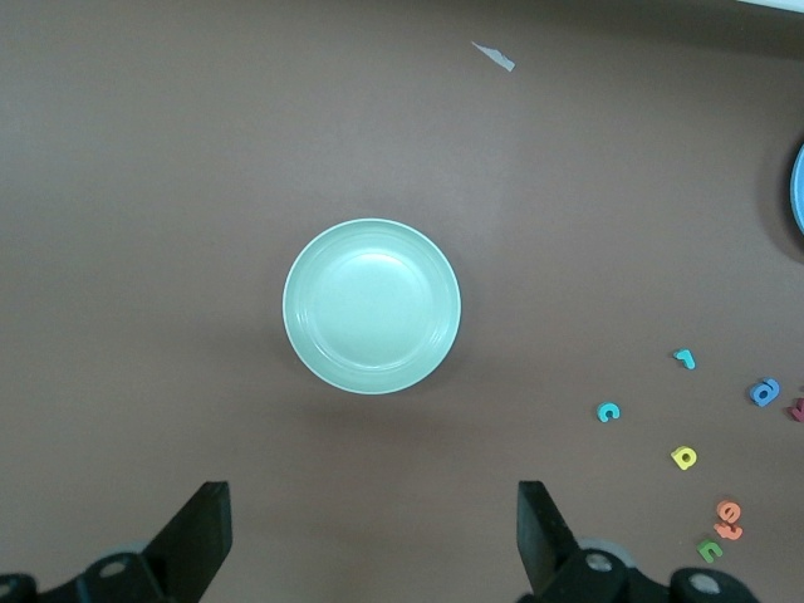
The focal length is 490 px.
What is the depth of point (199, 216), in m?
0.55
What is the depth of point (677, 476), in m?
0.60
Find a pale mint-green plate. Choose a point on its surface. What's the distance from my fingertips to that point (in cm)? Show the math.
Where the fingertips would meet: at (375, 491), depth: about 16.4 cm
Pale mint-green plate: at (372, 294), depth: about 56.1 cm
Ahead = object depth - fingertip depth = 56.1 - 16.4 = 39.7 cm
Right of the fingertips: about -2.8 cm
Down from the fingertips: about -7.6 cm
Distance = sqrt(ahead^2 + right^2 + down^2) = sqrt(39.7^2 + (-2.8)^2 + (-7.6)^2) = 40.5 cm
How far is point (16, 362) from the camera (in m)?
0.57
